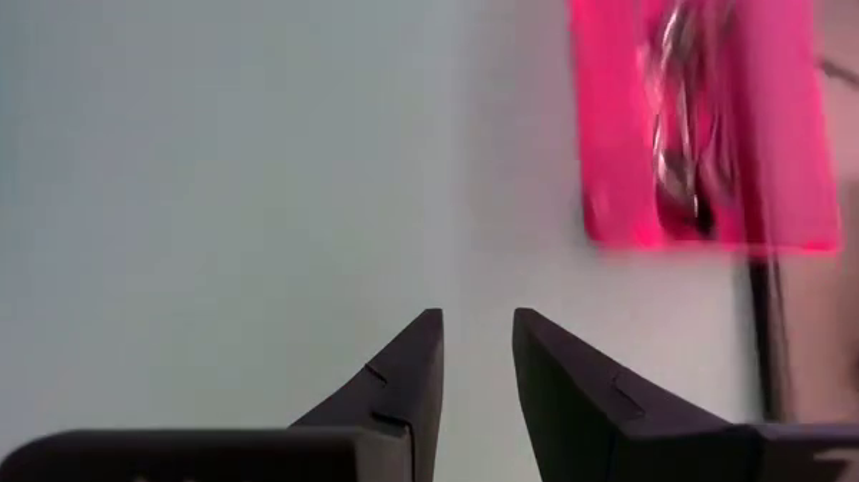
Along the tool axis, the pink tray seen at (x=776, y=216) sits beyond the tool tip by 0.263 metres.
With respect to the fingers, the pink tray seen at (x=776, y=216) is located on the right.
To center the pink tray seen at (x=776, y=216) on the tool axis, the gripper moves 0.251 metres to the right and 0.042 metres down.
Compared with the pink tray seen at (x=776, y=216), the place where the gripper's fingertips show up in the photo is lower.
